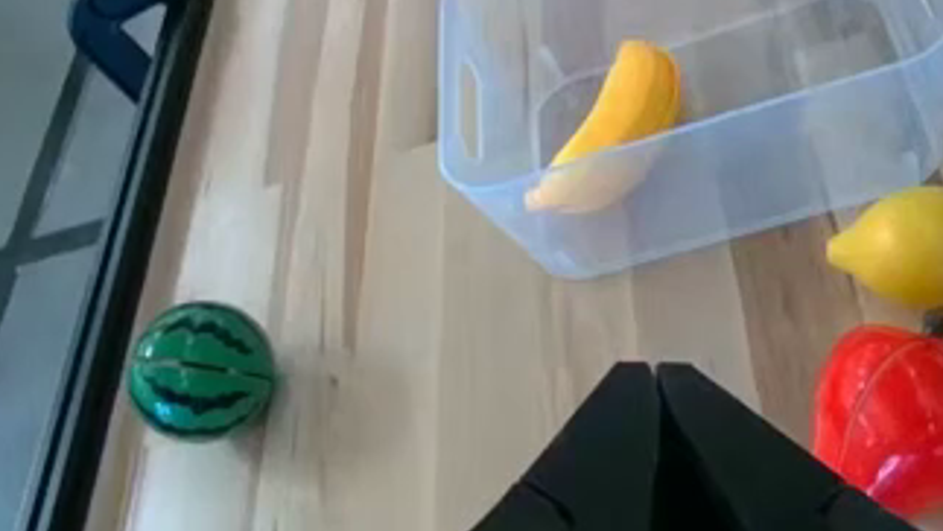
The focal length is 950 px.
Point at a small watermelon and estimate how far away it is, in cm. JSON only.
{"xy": [202, 371], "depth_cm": 40.1}
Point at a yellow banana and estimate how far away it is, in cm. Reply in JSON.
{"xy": [637, 103], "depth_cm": 40.9}
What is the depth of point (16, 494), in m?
1.752
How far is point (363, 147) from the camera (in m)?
0.510
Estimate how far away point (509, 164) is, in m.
0.428
